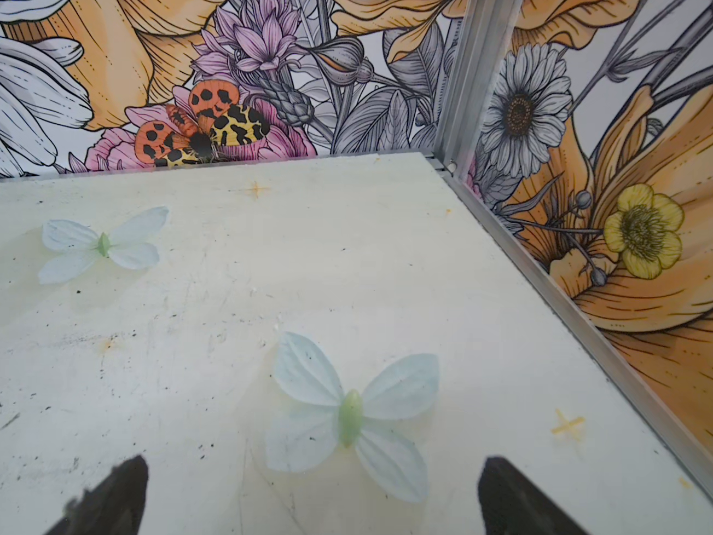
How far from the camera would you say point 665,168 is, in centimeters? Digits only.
28.8
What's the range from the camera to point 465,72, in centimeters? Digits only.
44.2
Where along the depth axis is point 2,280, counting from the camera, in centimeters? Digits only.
24.5
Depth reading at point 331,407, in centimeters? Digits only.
21.4
